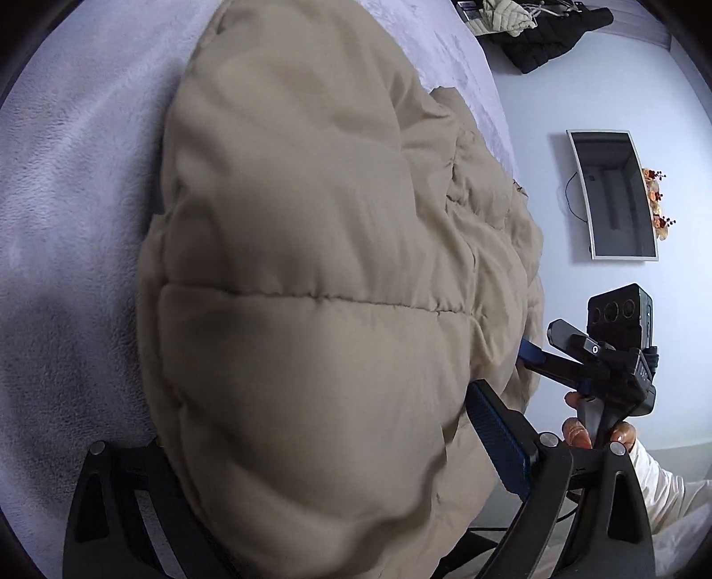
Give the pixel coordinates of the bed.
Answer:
[67,223]

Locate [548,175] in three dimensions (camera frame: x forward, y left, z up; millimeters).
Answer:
(1162, -1100, 730)

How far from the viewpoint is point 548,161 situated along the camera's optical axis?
114.4 cm

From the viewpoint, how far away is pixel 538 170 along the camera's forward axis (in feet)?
3.923

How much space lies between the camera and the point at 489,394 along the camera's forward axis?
0.312ft

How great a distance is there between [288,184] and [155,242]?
1.29 inches

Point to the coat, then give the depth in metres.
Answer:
[312,223], 0.048 metres

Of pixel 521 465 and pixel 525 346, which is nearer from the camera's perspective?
pixel 521 465

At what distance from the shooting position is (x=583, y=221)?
1.075 m

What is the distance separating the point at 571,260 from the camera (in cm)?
114.5

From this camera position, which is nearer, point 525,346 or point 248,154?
point 248,154

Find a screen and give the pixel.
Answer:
(614, 196)

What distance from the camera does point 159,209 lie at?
0.208ft

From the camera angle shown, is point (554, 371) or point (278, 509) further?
point (554, 371)

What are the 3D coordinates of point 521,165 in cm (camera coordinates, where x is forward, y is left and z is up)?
(125.8, -97.9, 81.7)

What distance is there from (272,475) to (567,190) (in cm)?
173.5

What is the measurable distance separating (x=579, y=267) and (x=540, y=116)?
961 millimetres

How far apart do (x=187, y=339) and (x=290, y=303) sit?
22 mm

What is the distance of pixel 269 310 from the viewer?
0.046 metres

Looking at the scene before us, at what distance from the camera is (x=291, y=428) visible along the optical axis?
4.5cm
